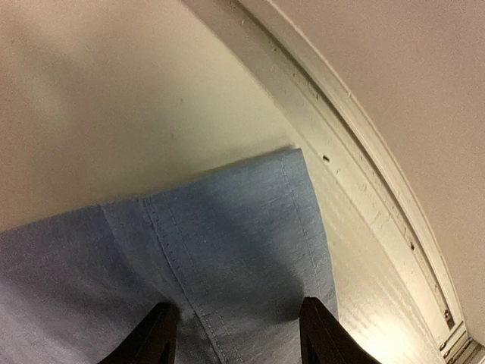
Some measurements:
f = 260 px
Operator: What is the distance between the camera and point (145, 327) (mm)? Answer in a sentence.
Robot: The range from the camera to point (145, 327) is 72 millimeters.
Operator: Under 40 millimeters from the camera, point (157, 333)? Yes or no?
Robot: no
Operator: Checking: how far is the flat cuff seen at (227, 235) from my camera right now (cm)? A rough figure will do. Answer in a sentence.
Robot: Along the camera's viewing axis, the flat cuff seen at (227, 235) is 10 centimeters out.
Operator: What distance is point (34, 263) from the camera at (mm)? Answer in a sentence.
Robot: Relative to the camera, point (34, 263) sits at a depth of 82 millimeters.
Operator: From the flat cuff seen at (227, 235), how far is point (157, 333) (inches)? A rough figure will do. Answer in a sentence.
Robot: The real-world distance between the flat cuff seen at (227, 235) and point (157, 333) is approximately 2 inches.
